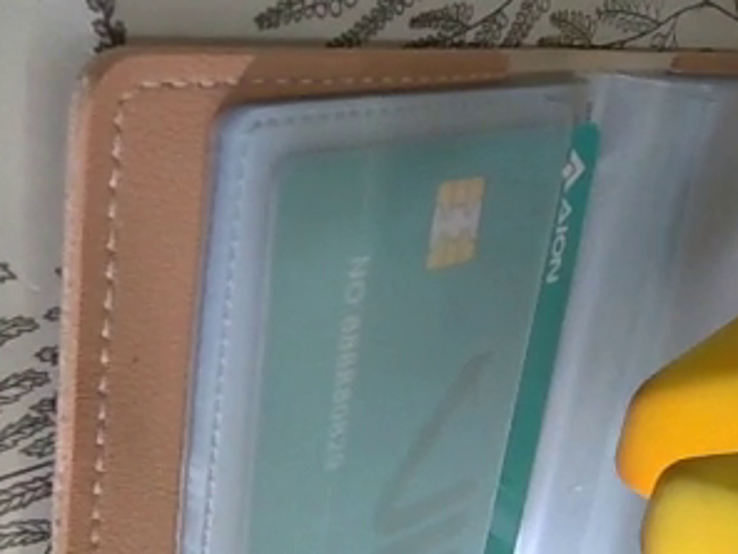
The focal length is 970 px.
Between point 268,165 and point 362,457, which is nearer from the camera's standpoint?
point 268,165

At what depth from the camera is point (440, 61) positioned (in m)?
0.112

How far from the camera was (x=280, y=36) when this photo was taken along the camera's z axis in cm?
10.1

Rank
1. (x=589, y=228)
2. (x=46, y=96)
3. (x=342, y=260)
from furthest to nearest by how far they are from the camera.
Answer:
(x=589, y=228), (x=342, y=260), (x=46, y=96)

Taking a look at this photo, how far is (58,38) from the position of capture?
8.4cm

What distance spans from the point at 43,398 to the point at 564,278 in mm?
80

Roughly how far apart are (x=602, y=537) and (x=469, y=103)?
110 millimetres

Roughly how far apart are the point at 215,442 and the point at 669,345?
10.4cm

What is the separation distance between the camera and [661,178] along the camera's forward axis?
0.513ft

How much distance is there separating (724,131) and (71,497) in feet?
0.400

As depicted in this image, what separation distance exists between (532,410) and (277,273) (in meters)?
0.066

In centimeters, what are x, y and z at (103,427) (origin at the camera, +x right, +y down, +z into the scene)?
(-2.6, 1.5, 9.5)

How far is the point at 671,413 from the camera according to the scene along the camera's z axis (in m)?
0.137

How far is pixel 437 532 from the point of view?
14.4cm

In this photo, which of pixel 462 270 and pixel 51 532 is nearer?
pixel 51 532

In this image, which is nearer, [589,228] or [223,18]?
[223,18]

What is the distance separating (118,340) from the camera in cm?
9.3

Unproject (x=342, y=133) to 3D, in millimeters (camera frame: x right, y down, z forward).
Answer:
(-3, -15, 101)

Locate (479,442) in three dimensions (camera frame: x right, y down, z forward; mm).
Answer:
(16, 24, 145)

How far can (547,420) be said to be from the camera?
0.158 m

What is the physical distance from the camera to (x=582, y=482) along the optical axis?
6.92 inches

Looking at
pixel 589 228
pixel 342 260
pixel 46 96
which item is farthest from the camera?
pixel 589 228

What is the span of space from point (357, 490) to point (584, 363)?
0.052m
